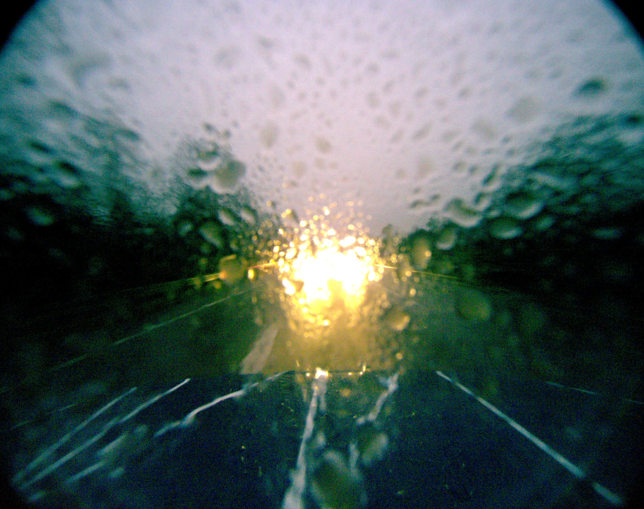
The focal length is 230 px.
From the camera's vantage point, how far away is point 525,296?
7651 mm

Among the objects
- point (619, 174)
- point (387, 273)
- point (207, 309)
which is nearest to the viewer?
point (207, 309)

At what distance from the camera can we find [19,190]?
75.7ft

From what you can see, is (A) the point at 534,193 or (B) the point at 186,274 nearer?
(B) the point at 186,274

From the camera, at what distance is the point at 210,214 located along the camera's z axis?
2646cm

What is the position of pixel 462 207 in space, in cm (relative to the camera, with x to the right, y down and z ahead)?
(751, -268, 1221)

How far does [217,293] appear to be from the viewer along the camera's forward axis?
10826mm

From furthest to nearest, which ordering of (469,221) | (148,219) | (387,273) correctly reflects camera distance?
(148,219), (387,273), (469,221)

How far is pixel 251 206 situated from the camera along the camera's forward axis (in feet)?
214

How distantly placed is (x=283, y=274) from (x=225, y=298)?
32.6 ft

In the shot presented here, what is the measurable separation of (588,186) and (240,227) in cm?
6737

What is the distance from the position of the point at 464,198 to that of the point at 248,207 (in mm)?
61637

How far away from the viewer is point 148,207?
199 ft

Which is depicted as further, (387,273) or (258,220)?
(258,220)

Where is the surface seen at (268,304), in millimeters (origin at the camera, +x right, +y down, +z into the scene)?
(-1924, 1662, 7900)

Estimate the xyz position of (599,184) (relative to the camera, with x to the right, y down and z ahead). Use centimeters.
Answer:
(2778, -730, 2278)

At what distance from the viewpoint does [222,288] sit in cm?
1210

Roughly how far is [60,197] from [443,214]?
47.0 metres

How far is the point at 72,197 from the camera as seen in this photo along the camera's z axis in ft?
104

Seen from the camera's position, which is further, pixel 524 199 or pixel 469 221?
pixel 524 199

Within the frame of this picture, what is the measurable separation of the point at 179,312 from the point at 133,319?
1.12 m

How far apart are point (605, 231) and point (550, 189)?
23.4m

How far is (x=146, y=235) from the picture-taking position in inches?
1505
